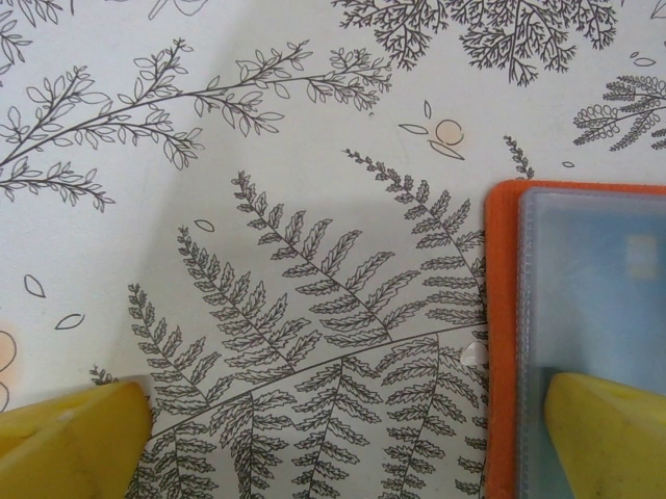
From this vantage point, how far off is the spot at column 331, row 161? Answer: around 105 millimetres
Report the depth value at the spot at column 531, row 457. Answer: around 94 millimetres
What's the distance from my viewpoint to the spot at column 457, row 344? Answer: around 101 millimetres
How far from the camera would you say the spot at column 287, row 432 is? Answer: around 96 millimetres
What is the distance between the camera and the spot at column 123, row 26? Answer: around 106 millimetres
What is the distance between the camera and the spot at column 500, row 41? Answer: around 113 millimetres
